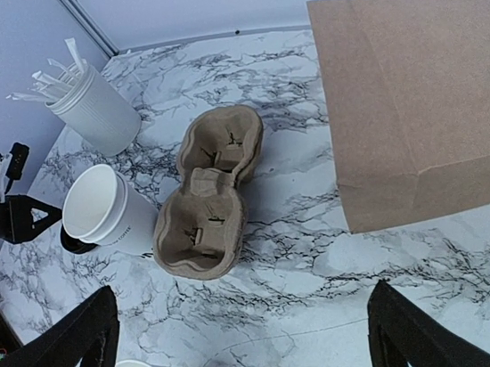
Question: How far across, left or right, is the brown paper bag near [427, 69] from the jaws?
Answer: 162 mm right

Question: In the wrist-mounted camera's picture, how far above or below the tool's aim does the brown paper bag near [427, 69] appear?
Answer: 52 mm up

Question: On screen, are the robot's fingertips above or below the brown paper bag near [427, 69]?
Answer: below

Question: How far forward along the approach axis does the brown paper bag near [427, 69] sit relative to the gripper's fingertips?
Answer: 172 mm

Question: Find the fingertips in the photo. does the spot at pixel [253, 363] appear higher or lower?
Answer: lower

